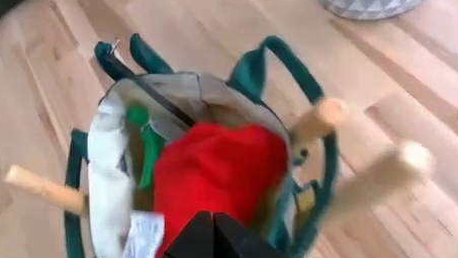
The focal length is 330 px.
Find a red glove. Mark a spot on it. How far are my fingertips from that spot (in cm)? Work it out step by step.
Where the fingertips would meet: pixel (217, 223), depth ≈ 10.9 cm
Red glove: pixel (215, 172), depth ≈ 20.4 cm
Forward = object depth − fingertip depth = 20.4 − 10.9 = 9.5 cm
Right of the fingertips ≈ 0.8 cm
Down from the fingertips ≈ -1.5 cm
Total distance = √(forward² + right² + down²) = √(9.5² + 0.8² + (-1.5)²) = 9.7 cm
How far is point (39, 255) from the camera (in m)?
0.396
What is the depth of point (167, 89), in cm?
24.2
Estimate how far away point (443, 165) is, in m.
0.290
